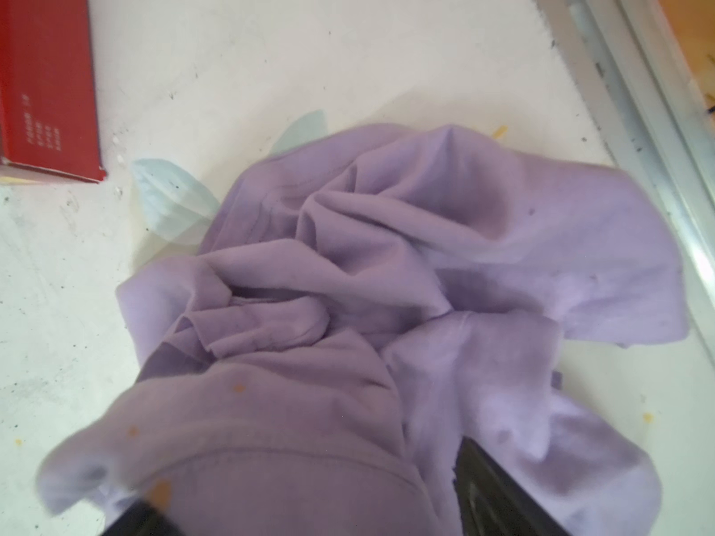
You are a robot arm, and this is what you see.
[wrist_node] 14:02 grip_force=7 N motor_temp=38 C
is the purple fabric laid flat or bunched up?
bunched up
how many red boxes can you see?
just one
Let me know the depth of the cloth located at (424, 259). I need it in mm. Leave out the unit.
118
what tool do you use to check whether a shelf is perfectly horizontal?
a spirit level
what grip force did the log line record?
7 N
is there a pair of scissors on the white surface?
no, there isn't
